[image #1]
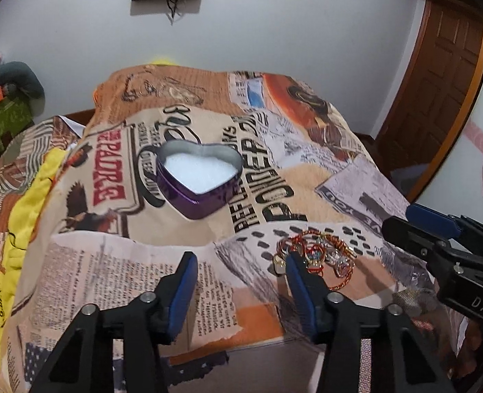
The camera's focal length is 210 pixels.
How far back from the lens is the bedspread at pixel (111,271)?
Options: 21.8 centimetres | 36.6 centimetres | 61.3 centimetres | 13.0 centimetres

13.0 centimetres

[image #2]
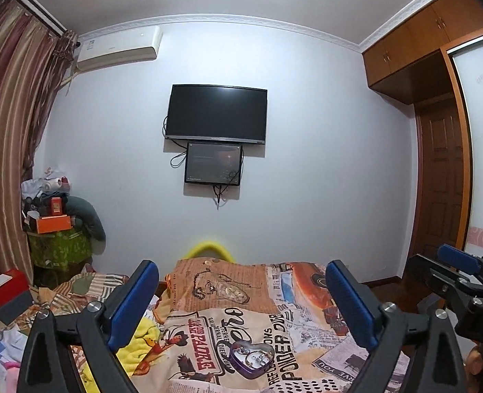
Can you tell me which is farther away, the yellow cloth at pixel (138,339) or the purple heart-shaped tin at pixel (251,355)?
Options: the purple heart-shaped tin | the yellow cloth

the yellow cloth

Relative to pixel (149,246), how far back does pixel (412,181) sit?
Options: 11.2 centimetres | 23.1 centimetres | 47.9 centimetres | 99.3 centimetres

23.1 centimetres

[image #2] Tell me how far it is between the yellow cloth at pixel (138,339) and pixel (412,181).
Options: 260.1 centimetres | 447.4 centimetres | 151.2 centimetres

260.1 centimetres

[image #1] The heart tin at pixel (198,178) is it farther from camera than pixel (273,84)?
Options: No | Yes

No

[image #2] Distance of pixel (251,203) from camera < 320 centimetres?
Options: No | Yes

Yes

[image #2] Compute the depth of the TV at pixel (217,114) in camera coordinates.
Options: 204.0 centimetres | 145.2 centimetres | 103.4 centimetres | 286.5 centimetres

145.2 centimetres

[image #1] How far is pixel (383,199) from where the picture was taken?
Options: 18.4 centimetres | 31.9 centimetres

31.9 centimetres

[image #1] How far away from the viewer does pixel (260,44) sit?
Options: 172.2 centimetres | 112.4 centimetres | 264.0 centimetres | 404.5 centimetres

112.4 centimetres

